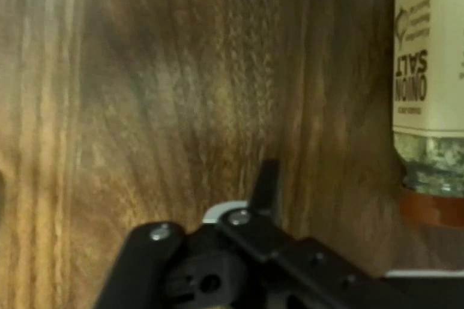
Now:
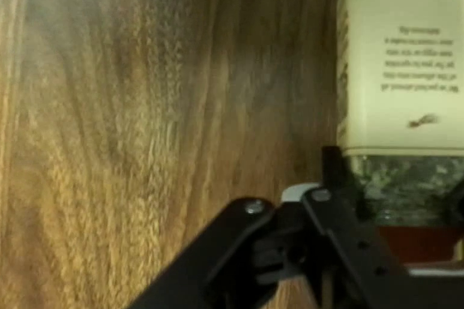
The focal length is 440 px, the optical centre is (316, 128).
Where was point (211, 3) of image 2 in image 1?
[302, 9]
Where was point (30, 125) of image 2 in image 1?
[96, 164]
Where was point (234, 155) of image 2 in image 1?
[334, 179]
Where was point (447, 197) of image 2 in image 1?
moved
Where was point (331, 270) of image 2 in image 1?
on the gripper
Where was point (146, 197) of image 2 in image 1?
hidden
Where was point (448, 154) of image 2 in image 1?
moved
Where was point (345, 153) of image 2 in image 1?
moved
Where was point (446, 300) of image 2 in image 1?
on the gripper
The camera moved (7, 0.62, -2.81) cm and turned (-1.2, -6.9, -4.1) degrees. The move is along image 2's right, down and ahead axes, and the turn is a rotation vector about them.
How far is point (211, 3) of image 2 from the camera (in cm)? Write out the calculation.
Match in image 1: (302, 9)
Lens distortion: small
Corrected for the turn = (302, 9) rotated by (1.2, 6.9, 4.1) degrees = (364, 0)
Disparity in x = 364 - 211 = 153 px
Pixels from centre = 364 - 316 = 48 px
Depth = (focal length * move right - pixels from centre * move ahead) / disparity = (440 * 7 - 48 * (-2.81)) / 153 = (3080 - (-134.88)) / 153 = 3214.88 / 153 = 21.0 cm
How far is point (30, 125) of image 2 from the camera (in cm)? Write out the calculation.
Match in image 1: (96, 164)
Lens distortion: small
Corrected for the turn = (96, 164) rotated by (1.2, 6.9, 4.1) degrees = (157, 140)
Disparity in x = 157 - 30 = 127 px
Pixels from centre = 157 - 316 = -159 px
Depth = (focal length * move right - pixels from centre * move ahead) / disparity = (440 * 7 - (-159) * (-2.81)) / 127 = (3080 - 446.79) / 127 = 2633.21 / 127 = 20.7 cm
